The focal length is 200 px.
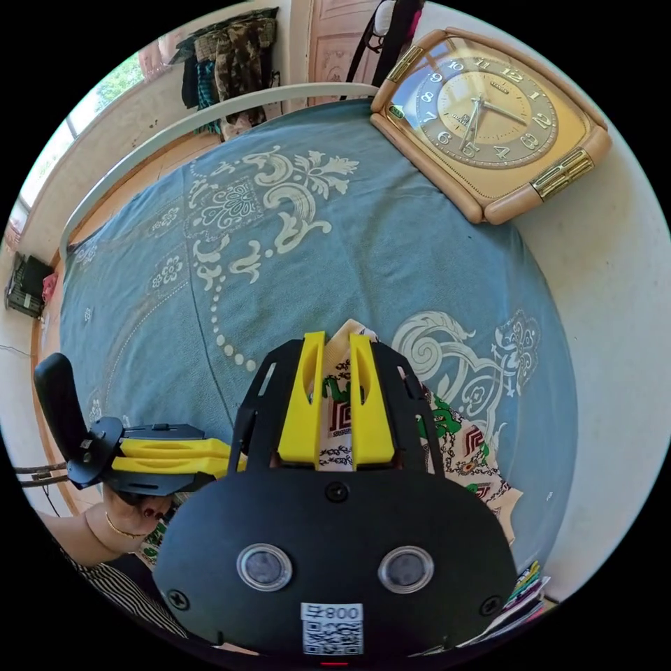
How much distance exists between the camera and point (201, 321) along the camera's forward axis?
19.2cm

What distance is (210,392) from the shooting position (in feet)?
0.575

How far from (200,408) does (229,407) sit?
37 mm

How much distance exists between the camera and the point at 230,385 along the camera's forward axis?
173 millimetres

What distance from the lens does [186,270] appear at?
0.209 metres

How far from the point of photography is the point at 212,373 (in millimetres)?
179

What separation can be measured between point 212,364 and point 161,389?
0.079 metres

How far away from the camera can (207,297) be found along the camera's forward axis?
194mm

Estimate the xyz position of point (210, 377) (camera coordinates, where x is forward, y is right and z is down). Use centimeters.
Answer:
(17.9, -12.8, 3.7)

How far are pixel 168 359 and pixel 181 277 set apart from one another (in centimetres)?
11.2

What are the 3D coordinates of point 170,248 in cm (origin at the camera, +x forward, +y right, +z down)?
(22.1, -25.3, -14.4)

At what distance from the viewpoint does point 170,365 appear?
0.178 meters

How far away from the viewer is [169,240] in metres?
0.225

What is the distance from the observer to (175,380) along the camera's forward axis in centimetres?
17.4

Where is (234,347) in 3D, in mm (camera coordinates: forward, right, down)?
(177, -97, 5)

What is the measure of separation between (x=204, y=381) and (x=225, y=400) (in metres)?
0.034
